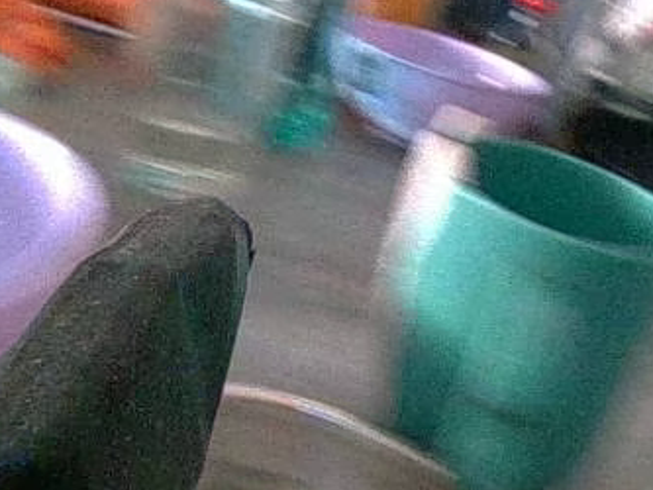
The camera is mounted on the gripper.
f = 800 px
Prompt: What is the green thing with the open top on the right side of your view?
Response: It looks like a green plastic bucket or bin.

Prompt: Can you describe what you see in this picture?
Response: A motion-blurred view shows a green open-topped container on the right, a dark pointed shape in the lower left, purple rounded objects that look like tubs, and a greyish floor with orange and other blurry items in the background.

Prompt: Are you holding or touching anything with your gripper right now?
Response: No, I don't appear to be holding anything, though the view is too blurry to be certain.

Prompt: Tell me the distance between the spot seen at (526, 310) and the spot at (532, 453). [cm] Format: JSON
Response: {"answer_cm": 4.1}

